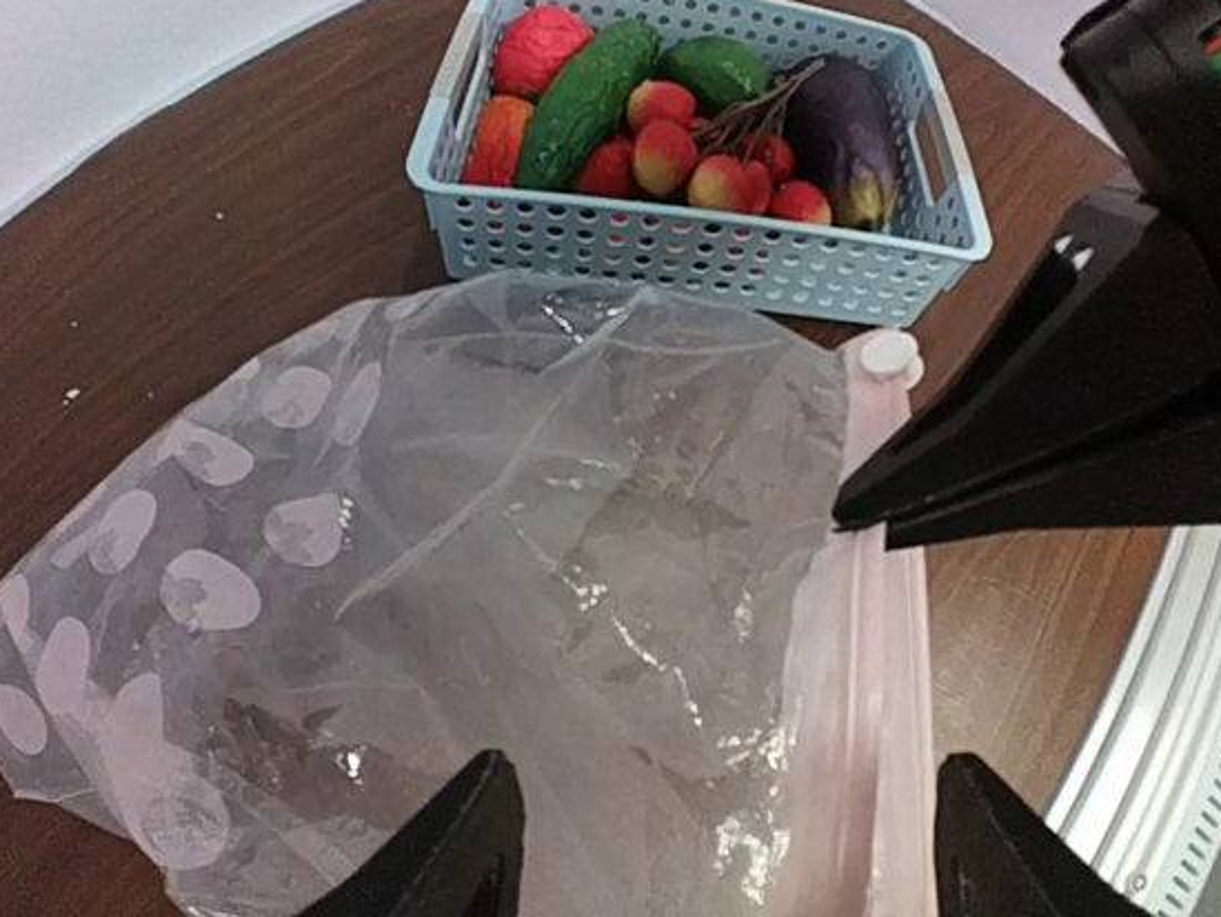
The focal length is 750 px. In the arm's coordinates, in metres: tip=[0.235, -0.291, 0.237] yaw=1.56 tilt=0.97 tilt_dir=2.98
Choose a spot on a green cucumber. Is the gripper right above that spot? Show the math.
Green cucumber: at (580, 112)
Where the gripper would land: (613, 795)
Gap right in the image ≈ -0.047 m
Gap up in the image ≈ 0.315 m
Image right, in the arm's axes = (cos(yaw), sin(yaw)) = (cos(1.56), sin(1.56)) = (0.011, 1.000)
Image up, in the arm's axes = (-sin(yaw), cos(yaw)) = (-1.000, 0.011)
Move = gap right × image right + gap up × image up = -0.047 × (0.011, 1.000) + 0.315 × (-1.000, 0.011) = (-0.316, -0.044) m
Target = tip + move = (0.235, -0.291) + (-0.316, -0.044) = (-0.081, -0.335) m
Distance to move = √((-0.316)² + (-0.044)²) = 0.319 m
Lined up (within 0.02 m)? 0.319 ≥ 0.02, so no
